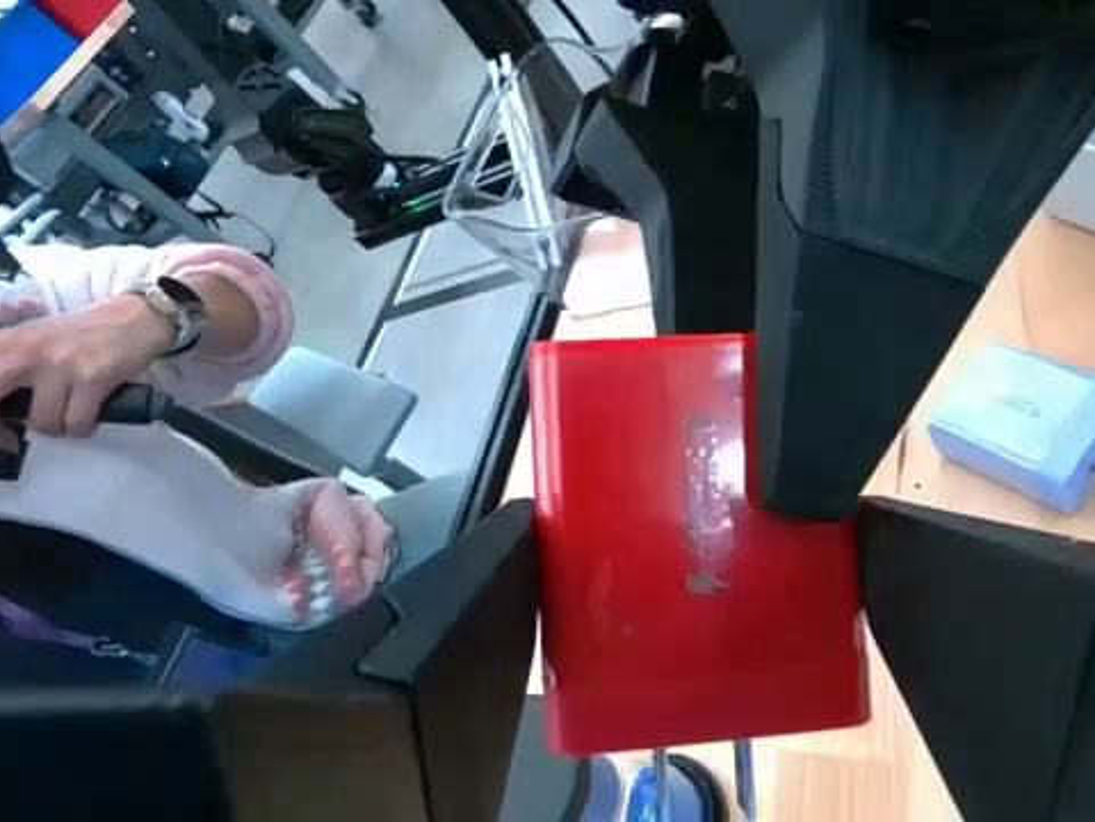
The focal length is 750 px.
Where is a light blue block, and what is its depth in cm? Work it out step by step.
Position in the image: (1029, 423)
Endpoints: (1016, 493), (1076, 367)
Apparent span = sqrt((1076 - 1016)^2 + (493 - 367)^2) = 140 px
Physical span ≈ 5.0 cm
Distance from the camera = focal length * physical span / apparent span = 750 * 5.0 / 140 = 26.8 cm
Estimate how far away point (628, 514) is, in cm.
9.9
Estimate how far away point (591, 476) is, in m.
0.099
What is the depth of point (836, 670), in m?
0.100
